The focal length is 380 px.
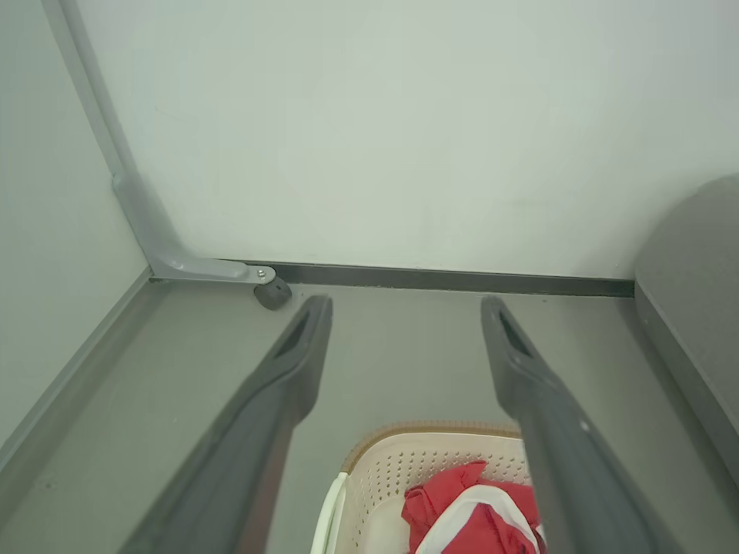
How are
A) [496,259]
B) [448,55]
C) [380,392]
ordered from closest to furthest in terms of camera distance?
[448,55]
[380,392]
[496,259]

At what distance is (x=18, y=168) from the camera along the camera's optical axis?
1.453 ft

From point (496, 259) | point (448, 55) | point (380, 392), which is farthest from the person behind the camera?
point (496, 259)

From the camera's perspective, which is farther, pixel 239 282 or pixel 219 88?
pixel 239 282

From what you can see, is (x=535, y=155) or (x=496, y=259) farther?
(x=496, y=259)

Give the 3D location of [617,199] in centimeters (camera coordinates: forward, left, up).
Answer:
(61.2, -42.9, 13.5)

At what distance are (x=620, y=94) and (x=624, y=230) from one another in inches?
9.90

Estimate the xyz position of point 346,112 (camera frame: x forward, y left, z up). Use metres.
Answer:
(0.556, 0.032, 0.239)

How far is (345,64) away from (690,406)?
71.6 centimetres

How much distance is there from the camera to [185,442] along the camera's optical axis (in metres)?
0.521

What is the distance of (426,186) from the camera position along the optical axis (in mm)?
623

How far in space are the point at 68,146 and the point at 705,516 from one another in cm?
98.4

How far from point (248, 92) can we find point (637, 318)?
0.807 m

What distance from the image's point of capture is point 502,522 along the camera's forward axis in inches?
15.20

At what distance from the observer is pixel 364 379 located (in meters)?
0.605

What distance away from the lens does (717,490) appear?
18.15 inches

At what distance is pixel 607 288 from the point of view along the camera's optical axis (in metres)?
0.738

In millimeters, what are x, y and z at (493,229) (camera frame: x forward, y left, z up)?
(668, -227, 87)

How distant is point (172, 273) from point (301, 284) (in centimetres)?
22.7

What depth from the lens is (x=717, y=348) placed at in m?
0.458

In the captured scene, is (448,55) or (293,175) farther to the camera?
(293,175)

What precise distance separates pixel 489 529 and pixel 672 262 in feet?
1.650

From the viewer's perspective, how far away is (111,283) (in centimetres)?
59.8
